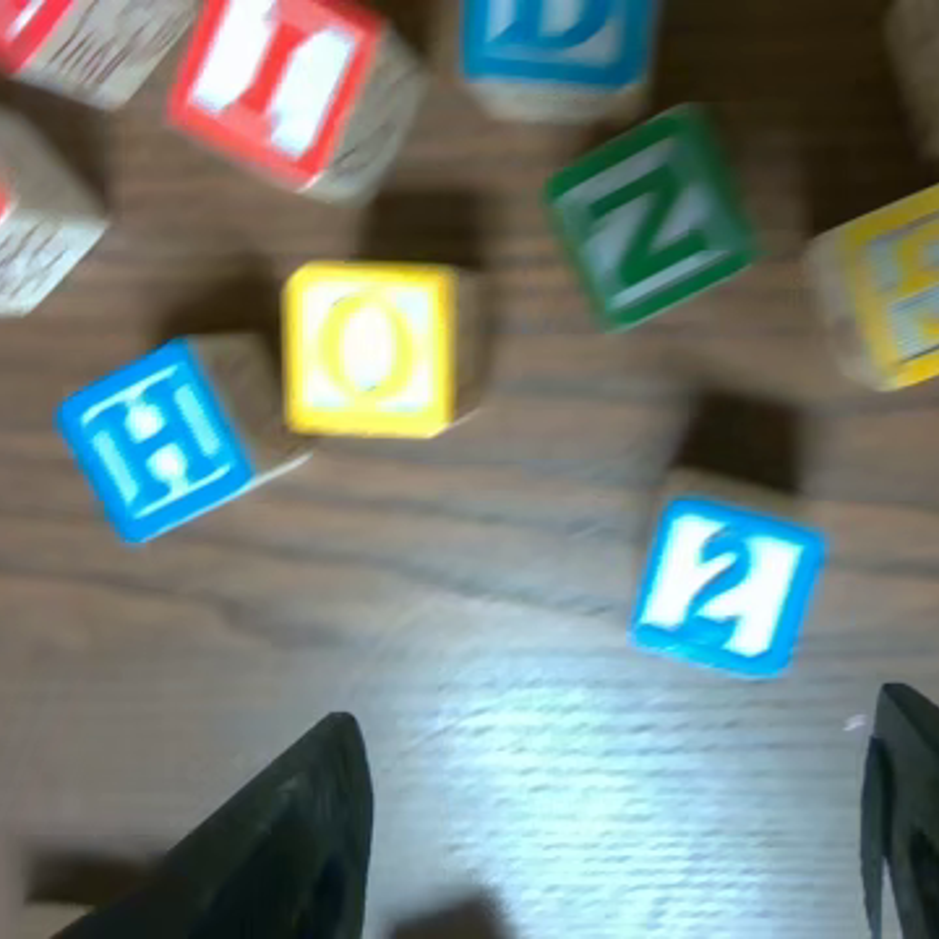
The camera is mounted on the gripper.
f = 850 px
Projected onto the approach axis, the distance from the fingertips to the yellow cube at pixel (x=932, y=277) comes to 7.3cm.
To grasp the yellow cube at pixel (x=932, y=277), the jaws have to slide right.
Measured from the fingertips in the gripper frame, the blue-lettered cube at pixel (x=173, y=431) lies 8.0cm left, 1.1cm up and 7.4cm forward.
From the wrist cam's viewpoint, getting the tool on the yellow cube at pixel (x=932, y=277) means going up.
